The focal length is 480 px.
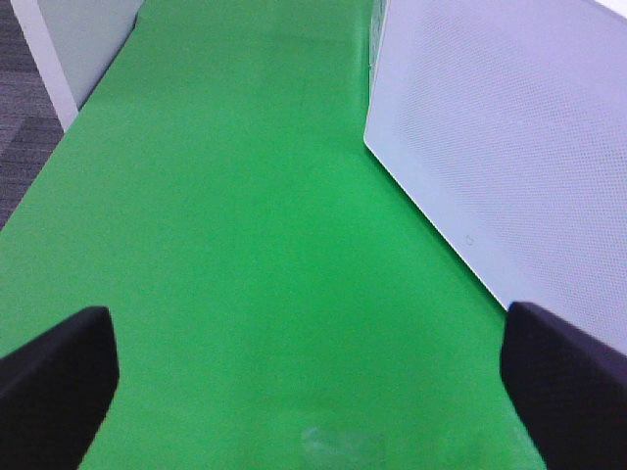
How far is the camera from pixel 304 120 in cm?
60.4

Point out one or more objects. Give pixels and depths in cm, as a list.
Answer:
- green mat [226, 246]: 46.4 cm

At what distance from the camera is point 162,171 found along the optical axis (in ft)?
1.744

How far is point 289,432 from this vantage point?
0.350 meters

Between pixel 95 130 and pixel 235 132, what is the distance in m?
0.163

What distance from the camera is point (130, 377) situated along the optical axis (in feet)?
1.230

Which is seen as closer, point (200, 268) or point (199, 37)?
point (200, 268)

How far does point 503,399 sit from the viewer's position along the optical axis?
0.372 m

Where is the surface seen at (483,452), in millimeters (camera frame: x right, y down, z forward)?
(122, 170, 346)

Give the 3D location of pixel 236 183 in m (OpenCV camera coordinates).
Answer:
(-0.081, -0.033, 0.524)

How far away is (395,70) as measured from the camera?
0.468m

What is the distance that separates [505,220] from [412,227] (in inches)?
4.38

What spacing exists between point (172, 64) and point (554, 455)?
681 millimetres

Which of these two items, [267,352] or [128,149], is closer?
[267,352]

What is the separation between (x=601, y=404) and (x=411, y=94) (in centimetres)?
40.4

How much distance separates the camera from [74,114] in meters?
0.618

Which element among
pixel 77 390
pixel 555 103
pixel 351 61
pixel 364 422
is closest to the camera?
pixel 77 390

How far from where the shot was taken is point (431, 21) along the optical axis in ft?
1.344
